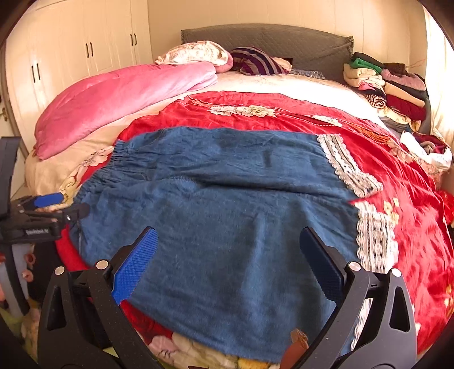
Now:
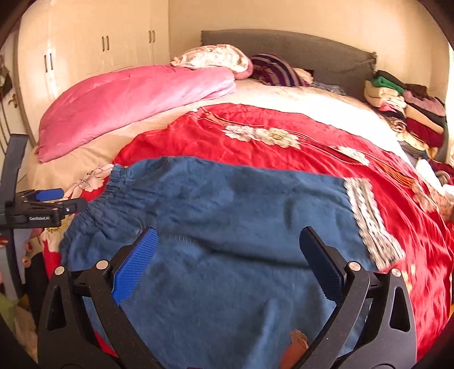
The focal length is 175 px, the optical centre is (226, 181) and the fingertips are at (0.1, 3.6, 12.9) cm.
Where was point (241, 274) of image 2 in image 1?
[231, 197]
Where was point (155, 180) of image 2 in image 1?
[154, 143]
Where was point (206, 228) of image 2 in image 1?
[199, 169]
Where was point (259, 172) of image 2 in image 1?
[240, 131]
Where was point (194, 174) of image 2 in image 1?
[187, 136]
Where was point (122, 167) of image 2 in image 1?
[124, 141]
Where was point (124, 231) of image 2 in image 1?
[130, 183]
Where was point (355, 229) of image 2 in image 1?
[331, 170]
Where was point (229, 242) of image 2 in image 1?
[219, 175]
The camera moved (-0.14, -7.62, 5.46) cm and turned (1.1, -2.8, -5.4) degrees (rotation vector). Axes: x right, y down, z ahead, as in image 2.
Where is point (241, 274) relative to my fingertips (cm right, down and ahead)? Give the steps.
In image 1: (231, 197)
Lens distortion: too large to triangulate
Depth ≈ 17.1 cm
Right of the camera ≈ 1.6 cm
Down from the camera ≈ 10.2 cm
From the fingertips = (right, down, depth) − fingertips = (1.6, 10.2, 17.1) − (0.1, 3.6, 12.9) = (1.5, 6.6, 4.2) cm
If I closed now, would that point be between the fingertips? no
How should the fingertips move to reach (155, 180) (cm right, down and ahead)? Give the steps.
In image 1: (154, 143)
Lens distortion: too large to triangulate
Depth ≈ 26.2 cm
Right of the camera ≈ -11.4 cm
Down from the camera ≈ -0.2 cm
From the fingertips = (right, down, depth) − fingertips = (-11.4, -0.2, 26.2) − (0.1, 3.6, 12.9) = (-11.5, -3.8, 13.3) cm
If I closed now, would that point be between the fingertips? no
